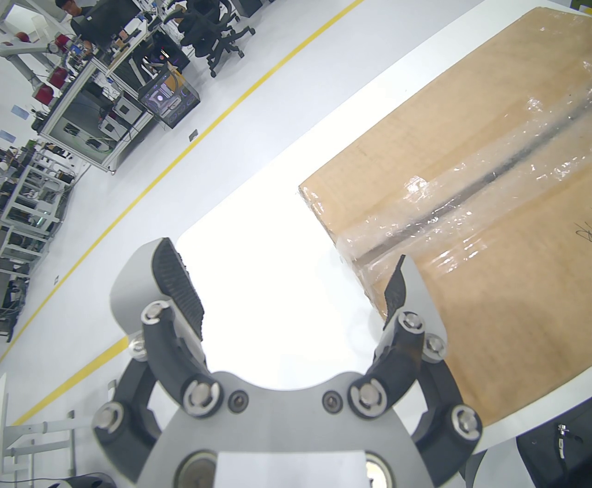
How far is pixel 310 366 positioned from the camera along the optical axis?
334mm

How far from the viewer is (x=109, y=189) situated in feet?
9.25

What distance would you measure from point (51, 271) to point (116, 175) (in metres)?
1.70

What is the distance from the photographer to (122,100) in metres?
2.46

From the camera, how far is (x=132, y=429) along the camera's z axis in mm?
65

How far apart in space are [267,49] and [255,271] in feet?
8.56

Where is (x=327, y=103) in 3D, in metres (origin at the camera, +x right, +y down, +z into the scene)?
(0.260, -0.948, 1.435)

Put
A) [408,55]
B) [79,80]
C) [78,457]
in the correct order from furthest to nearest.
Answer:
[79,80], [78,457], [408,55]

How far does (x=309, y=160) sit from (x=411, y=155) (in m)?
0.31

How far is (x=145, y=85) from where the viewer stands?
2.18 m

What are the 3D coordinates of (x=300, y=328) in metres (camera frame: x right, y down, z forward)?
(0.021, 0.134, 0.362)

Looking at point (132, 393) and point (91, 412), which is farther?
point (91, 412)

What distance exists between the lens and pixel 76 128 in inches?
97.90

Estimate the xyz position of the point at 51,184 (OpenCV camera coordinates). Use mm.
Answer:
(-4263, -1127, 3665)

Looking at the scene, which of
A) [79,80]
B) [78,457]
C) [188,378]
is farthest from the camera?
[79,80]

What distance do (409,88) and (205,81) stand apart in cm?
295.3

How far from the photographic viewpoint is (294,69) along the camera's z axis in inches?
68.83

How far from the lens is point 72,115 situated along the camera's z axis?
8.016 feet

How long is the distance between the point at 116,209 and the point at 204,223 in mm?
2596

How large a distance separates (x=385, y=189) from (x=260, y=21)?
3.49m

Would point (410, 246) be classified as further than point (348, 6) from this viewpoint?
No

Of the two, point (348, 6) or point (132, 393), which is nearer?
point (132, 393)

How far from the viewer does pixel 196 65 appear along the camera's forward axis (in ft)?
9.57
